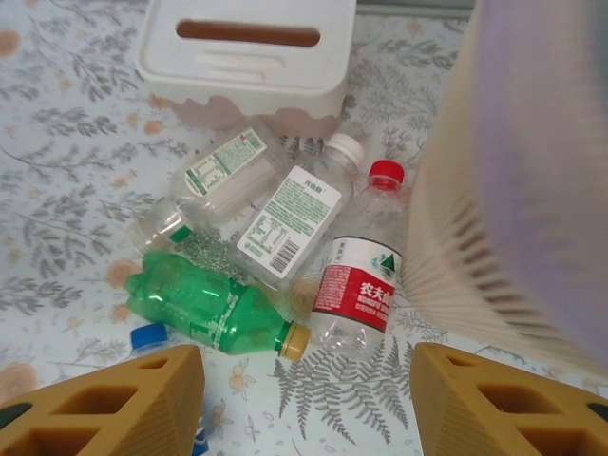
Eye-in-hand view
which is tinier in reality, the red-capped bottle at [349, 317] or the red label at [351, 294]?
the red label
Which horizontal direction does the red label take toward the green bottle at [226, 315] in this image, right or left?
left
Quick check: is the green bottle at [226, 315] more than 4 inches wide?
no
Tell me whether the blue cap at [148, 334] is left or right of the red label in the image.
left
